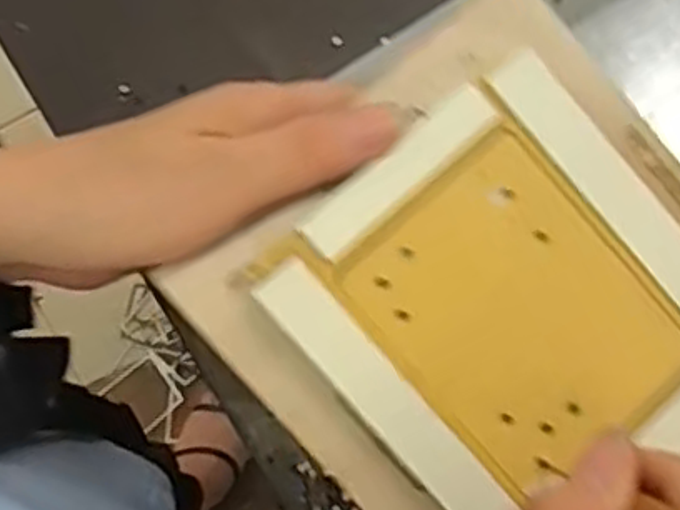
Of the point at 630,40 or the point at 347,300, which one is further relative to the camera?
the point at 630,40

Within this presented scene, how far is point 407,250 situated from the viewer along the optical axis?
300mm

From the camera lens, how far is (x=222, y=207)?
0.946 ft

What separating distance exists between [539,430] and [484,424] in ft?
0.060

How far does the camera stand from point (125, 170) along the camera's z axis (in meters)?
0.284

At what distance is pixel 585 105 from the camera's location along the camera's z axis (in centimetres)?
31.2

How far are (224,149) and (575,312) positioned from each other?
0.407 feet

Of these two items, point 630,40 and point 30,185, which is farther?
point 630,40

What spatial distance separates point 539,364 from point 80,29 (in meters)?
0.253

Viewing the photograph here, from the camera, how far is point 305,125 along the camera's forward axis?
29.8 cm

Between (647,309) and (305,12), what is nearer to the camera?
(647,309)

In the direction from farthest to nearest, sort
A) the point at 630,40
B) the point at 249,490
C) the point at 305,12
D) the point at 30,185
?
1. the point at 249,490
2. the point at 305,12
3. the point at 630,40
4. the point at 30,185

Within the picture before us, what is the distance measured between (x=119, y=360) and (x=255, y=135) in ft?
3.745

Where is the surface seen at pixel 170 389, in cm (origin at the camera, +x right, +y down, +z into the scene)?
(-22.0, 17.7, 126.9)

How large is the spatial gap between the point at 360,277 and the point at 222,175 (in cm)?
5.4

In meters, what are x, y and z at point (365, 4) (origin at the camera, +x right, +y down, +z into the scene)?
(0.013, -0.116, 0.434)

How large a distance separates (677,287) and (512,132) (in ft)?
0.253

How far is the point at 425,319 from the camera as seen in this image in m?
0.300

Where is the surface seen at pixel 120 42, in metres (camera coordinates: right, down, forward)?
(-0.096, -0.094, 0.427)

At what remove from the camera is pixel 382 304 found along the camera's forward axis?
0.300 m

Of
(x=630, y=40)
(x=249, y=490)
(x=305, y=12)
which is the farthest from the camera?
(x=249, y=490)

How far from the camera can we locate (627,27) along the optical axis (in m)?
0.365

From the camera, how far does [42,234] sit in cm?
28.5
